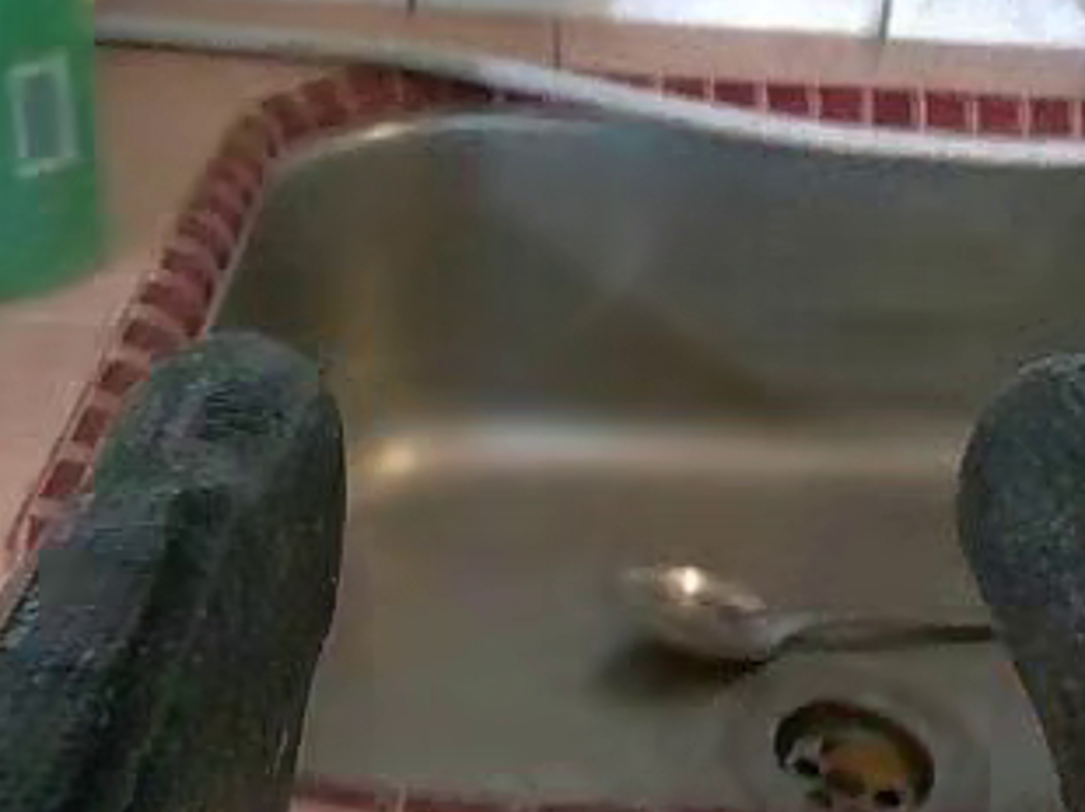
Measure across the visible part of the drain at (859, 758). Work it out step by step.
Actual span: about 5.0 cm
Opposite edges: (776, 745), (931, 771)
Span in pixels = sqrt((931 - 776)^2 + (771 - 745)^2) = 157 px
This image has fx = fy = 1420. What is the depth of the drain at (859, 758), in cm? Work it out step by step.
Depth = focal length * actual span / span in pixels = 1420 * 5.0 / 157 = 45.2 cm
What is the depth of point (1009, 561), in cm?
10.0
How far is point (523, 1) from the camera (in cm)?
56.6
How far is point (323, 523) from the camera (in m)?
0.098
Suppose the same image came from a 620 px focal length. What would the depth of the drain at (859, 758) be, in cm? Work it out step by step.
Depth = focal length * actual span / span in pixels = 620 * 5.0 / 157 = 19.7 cm
